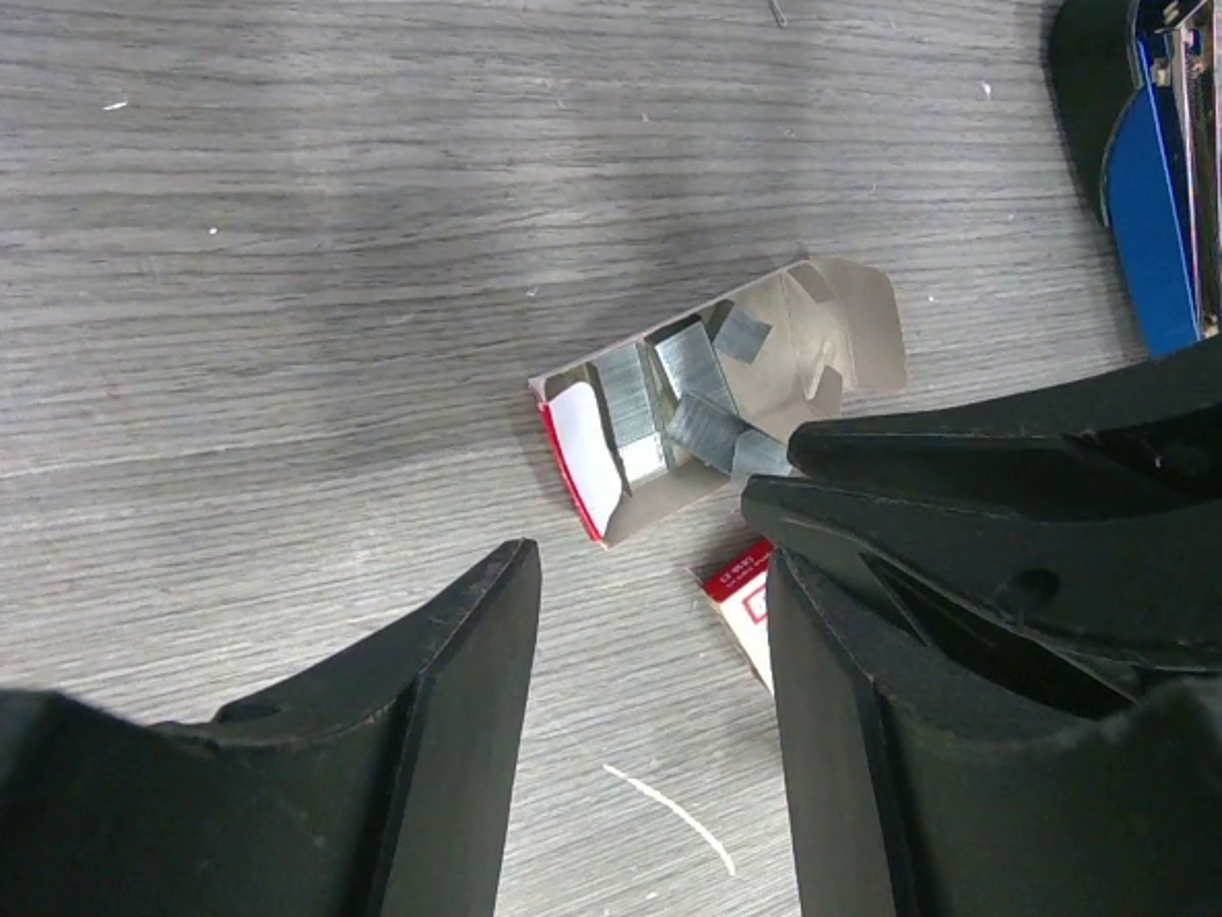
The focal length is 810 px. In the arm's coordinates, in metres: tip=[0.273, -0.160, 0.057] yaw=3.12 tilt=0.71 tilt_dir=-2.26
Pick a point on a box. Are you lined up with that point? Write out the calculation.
Box: at (686, 407)
Where the gripper would land if it went straight down: (578, 498)
Gap right in the image ≈ 0.029 m
Gap up in the image ≈ 0.016 m
Image right, in the arm's axes = (cos(yaw), sin(yaw)) = (cos(3.12), sin(3.12)) = (-1.000, 0.022)
Image up, in the arm's axes = (-sin(yaw), cos(yaw)) = (-0.022, -1.000)
Move = gap right × image right + gap up × image up = 0.029 × (-1.000, 0.022) + 0.016 × (-0.022, -1.000) = (-0.029, -0.015) m
New position = tip + move = (0.273, -0.160) + (-0.029, -0.015) = (0.244, -0.175) m
Length of the move = √((-0.029)² + (-0.015)²) = 0.033 m
Lined up (within 0.02 m)? 0.033 ≥ 0.02, so no
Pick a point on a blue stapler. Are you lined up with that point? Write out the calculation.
Blue stapler: at (1136, 32)
Where the gripper would land if it went straight down: (578, 498)
Gap right in the image ≈ 0.132 m
Gap up in the image ≈ 0.100 m
Image right, in the arm's axes = (cos(yaw), sin(yaw)) = (cos(3.12), sin(3.12)) = (-1.000, 0.022)
Image up, in the arm's axes = (-sin(yaw), cos(yaw)) = (-0.022, -1.000)
Move = gap right × image right + gap up × image up = 0.132 × (-1.000, 0.022) + 0.100 × (-0.022, -1.000) = (-0.134, -0.097) m
New position = tip + move = (0.273, -0.160) + (-0.134, -0.097) = (0.139, -0.257) m
Length of the move = √((-0.134)² + (-0.097)²) = 0.165 m
Lined up (within 0.02 m)? 0.165 ≥ 0.02, so no
